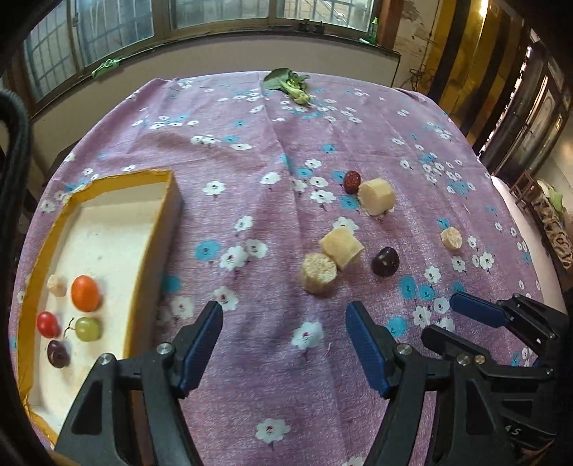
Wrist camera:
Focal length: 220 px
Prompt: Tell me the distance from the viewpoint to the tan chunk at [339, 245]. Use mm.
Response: approx. 180 mm

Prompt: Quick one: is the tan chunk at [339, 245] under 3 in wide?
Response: yes

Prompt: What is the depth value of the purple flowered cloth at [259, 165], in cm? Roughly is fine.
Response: approx. 25 cm

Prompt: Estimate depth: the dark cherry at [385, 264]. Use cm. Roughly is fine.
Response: approx. 18 cm

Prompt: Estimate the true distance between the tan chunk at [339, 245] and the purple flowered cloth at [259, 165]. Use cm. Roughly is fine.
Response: approx. 14 cm

